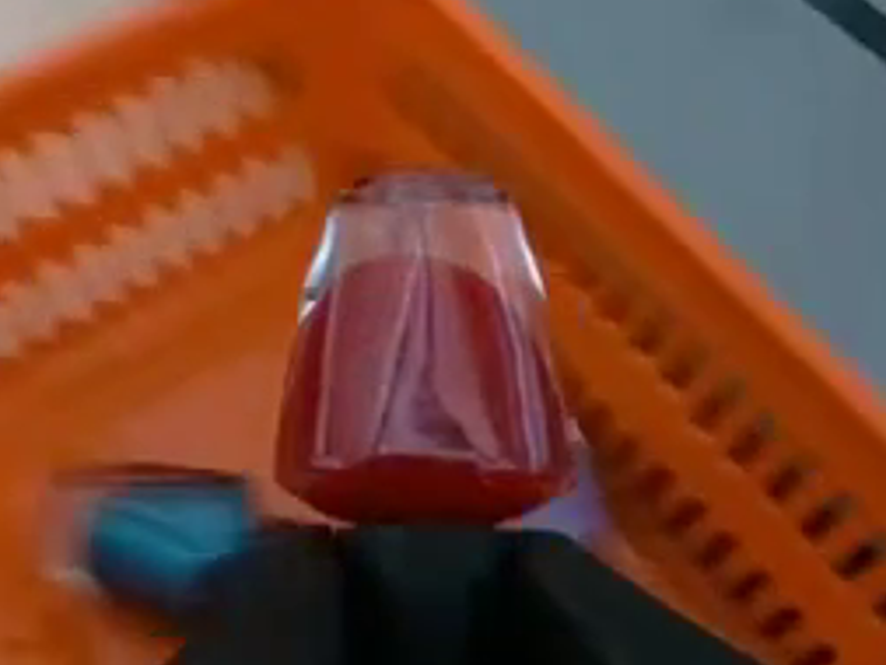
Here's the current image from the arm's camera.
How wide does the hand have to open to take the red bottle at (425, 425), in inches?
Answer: approx. 0.8in
